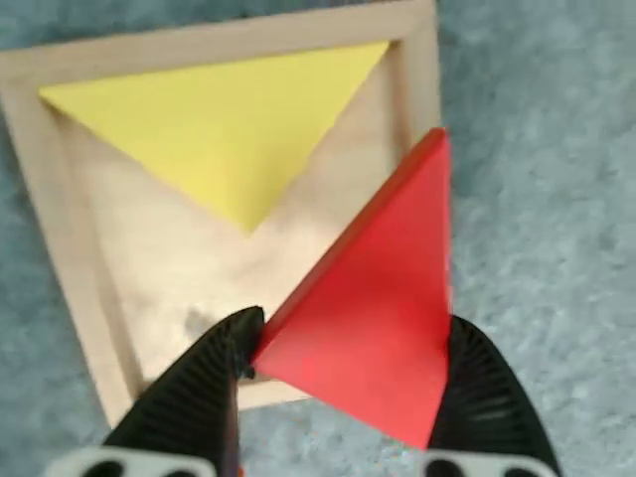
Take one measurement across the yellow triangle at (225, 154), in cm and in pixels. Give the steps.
Actual span ≈ 4.5 cm
Edge pixels: (213, 65), (235, 226)
Apparent span = √((235 - 213)² + (226 - 65)²) = 162 px
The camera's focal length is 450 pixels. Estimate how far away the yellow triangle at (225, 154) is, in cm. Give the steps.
Depth = focal length × actual span / apparent span = 450 × 4.5 / 162 = 12.5 cm
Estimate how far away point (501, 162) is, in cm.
15.0
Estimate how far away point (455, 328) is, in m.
0.108
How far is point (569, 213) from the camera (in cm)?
15.9
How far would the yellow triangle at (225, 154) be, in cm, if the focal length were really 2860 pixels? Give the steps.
Depth = focal length × actual span / apparent span = 2860 × 4.5 / 162 = 79.4 cm
